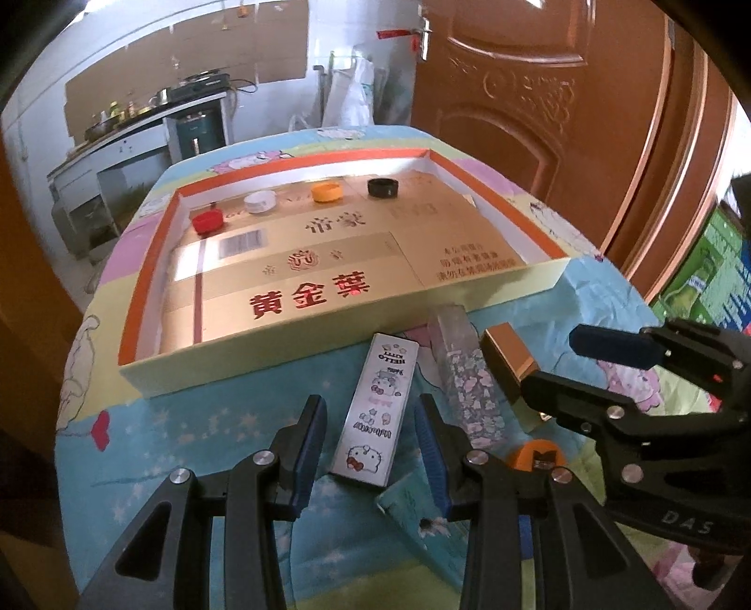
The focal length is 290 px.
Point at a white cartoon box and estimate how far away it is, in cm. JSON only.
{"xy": [376, 408], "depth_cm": 12.6}
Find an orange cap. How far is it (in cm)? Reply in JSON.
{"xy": [538, 455], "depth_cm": 10.9}
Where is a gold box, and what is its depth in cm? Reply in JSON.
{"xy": [509, 362], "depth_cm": 13.7}
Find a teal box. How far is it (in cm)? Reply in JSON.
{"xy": [418, 512], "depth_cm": 9.8}
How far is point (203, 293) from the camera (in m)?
0.17
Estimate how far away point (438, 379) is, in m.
0.15
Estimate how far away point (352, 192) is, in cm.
26.2
